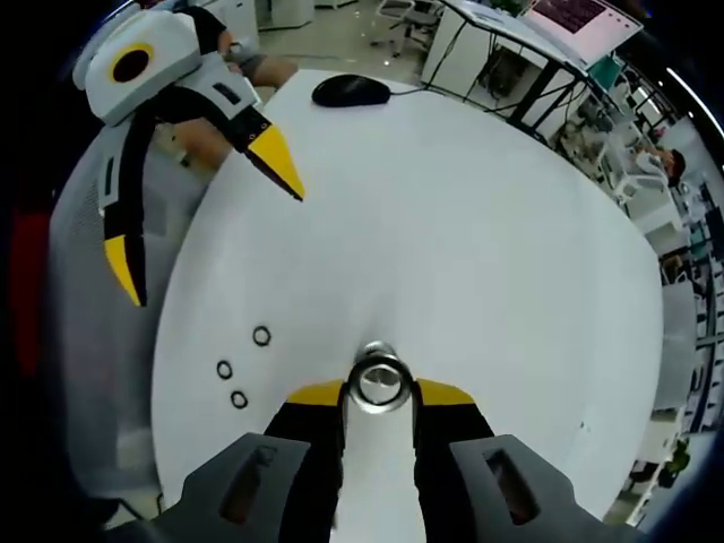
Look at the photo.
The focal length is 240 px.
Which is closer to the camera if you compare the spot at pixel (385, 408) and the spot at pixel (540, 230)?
spot at pixel (385, 408)
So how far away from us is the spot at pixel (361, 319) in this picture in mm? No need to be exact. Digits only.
213
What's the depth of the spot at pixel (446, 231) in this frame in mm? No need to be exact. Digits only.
243
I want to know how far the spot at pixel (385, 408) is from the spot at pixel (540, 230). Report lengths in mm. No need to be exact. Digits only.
297
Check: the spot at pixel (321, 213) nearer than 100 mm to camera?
Nope
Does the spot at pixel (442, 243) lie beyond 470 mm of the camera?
Nope
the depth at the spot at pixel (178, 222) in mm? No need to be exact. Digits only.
208
